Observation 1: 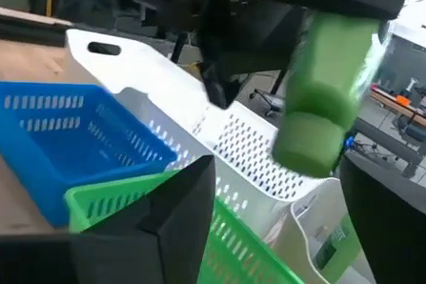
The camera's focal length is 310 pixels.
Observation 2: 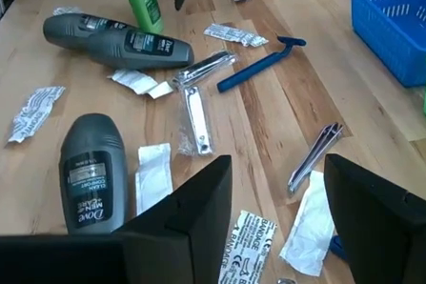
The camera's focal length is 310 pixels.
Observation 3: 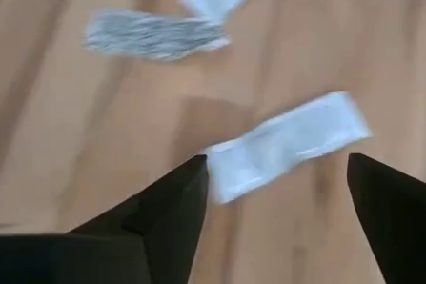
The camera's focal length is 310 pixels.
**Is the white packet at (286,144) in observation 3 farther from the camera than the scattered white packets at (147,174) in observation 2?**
no

